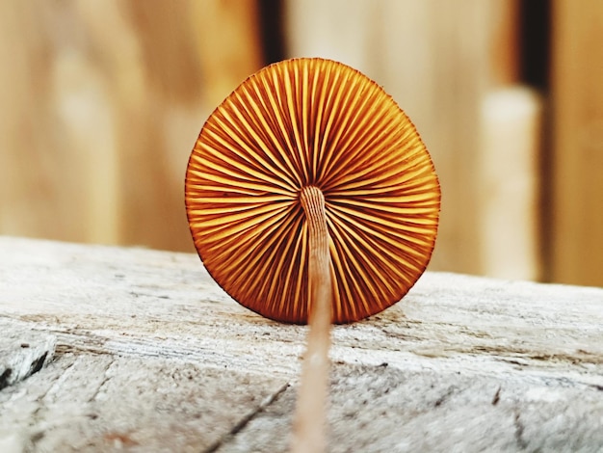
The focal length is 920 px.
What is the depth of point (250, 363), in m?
0.10
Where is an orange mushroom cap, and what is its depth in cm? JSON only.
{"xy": [322, 156], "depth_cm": 10.7}
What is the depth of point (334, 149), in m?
0.11
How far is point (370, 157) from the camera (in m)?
0.11
